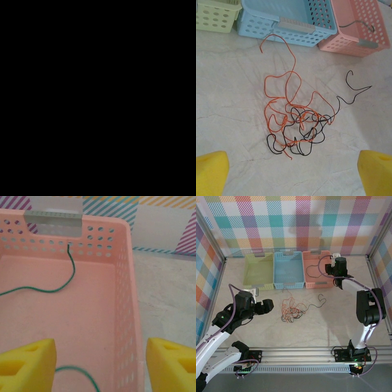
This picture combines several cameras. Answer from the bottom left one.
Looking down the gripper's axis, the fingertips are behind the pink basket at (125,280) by 12.7cm.
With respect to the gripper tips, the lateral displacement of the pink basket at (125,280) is 3.0cm to the right.
